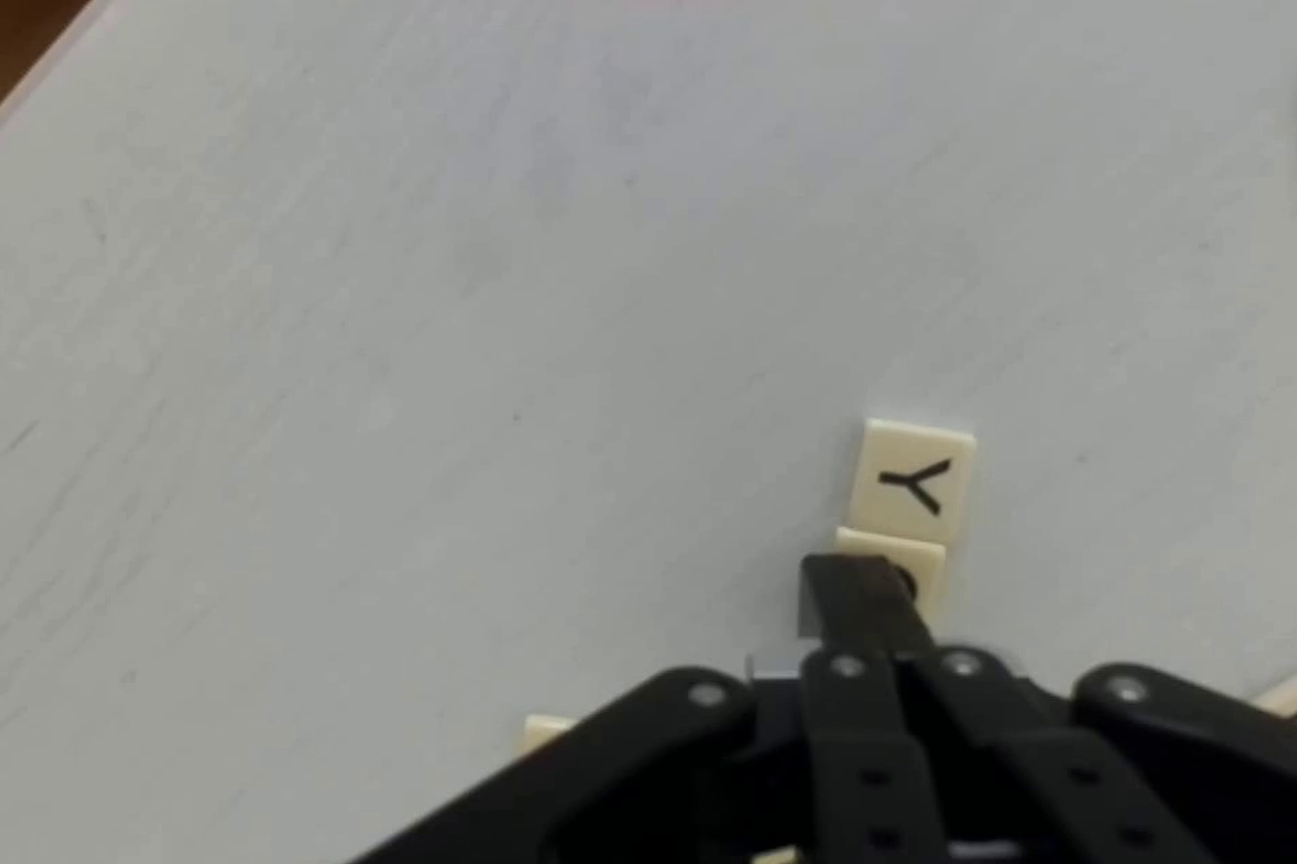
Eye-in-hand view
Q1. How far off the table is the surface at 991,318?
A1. 0 mm.

